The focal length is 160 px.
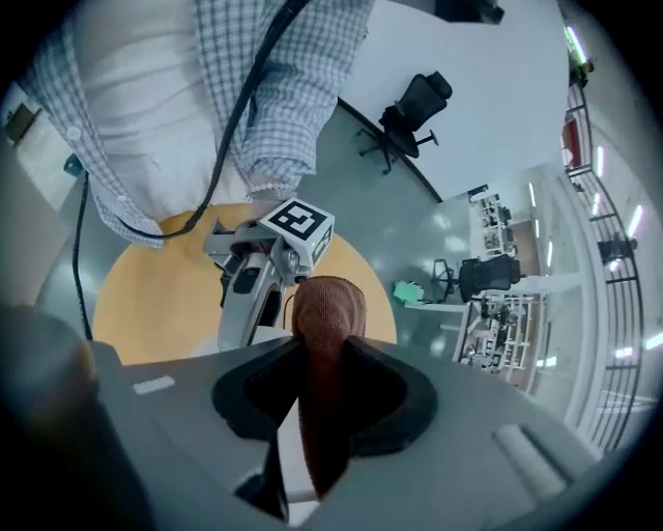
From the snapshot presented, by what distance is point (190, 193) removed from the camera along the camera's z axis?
11.10 inches

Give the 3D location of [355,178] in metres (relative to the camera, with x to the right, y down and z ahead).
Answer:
(0.264, -0.840, 1.470)

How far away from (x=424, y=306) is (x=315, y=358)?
1.677 m

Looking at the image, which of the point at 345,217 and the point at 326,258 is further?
the point at 345,217

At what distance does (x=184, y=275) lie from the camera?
275mm

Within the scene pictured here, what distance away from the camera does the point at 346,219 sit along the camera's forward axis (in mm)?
1366

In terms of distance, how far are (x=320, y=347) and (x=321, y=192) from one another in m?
1.354

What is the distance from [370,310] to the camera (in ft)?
1.641

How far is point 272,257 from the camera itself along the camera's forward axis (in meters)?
0.150

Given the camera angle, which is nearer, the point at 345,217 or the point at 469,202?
the point at 345,217

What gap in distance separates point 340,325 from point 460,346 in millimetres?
1456

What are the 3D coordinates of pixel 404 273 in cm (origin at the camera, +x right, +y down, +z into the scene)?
(84.6, 13.5, 166.7)

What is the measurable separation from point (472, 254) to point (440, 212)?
5.752 feet

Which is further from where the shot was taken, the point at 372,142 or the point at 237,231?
the point at 372,142

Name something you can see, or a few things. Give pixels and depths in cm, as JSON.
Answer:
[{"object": "brown cloth", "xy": [326, 312], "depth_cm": 10.5}]

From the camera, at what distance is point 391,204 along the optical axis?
5.461ft

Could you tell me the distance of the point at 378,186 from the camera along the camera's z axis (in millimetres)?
1607

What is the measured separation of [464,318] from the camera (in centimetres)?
101.0
